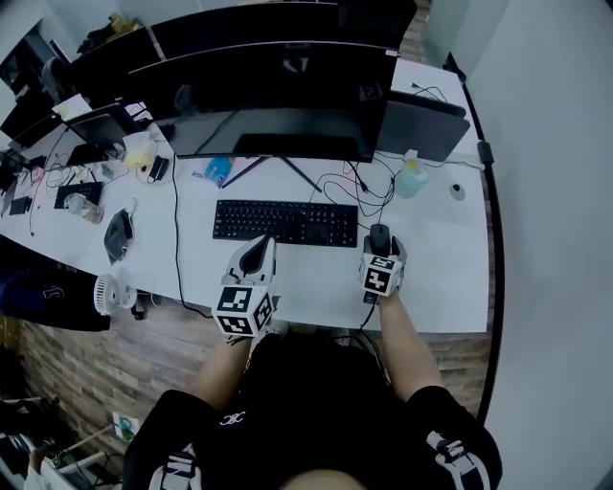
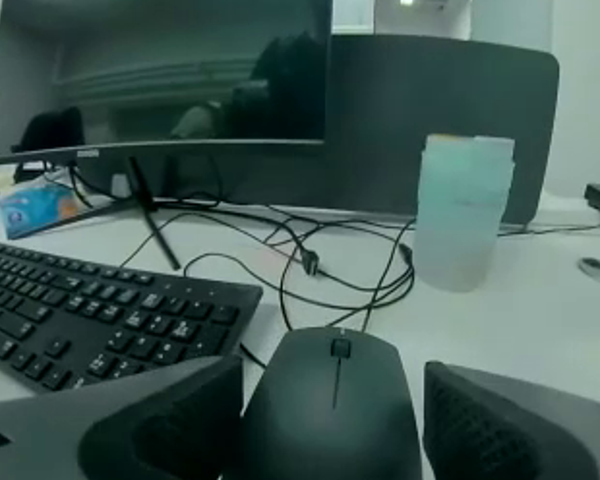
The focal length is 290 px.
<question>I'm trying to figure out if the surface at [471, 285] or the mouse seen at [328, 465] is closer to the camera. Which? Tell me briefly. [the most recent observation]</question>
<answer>The mouse seen at [328, 465] is closer.</answer>
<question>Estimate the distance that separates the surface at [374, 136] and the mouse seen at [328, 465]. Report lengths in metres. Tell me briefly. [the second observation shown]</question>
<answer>About 0.360 m.</answer>
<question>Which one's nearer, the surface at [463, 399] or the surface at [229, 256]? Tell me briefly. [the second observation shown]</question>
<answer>The surface at [463, 399], I think.</answer>
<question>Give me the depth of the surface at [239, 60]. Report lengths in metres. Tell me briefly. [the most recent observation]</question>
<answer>The camera is 0.283 m from the surface at [239, 60].</answer>
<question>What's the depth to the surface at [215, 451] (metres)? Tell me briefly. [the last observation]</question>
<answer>It's 0.082 m away.</answer>
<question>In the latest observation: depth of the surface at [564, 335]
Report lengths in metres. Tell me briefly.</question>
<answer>Its depth is about 0.191 m.</answer>
